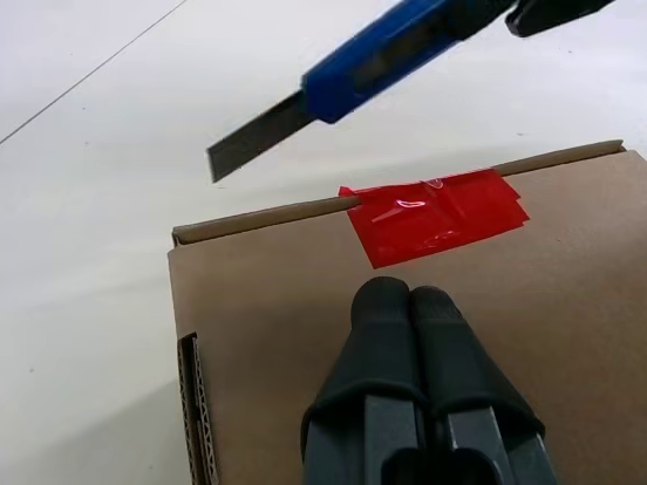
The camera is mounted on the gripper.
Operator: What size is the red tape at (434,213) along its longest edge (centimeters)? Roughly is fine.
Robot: 5
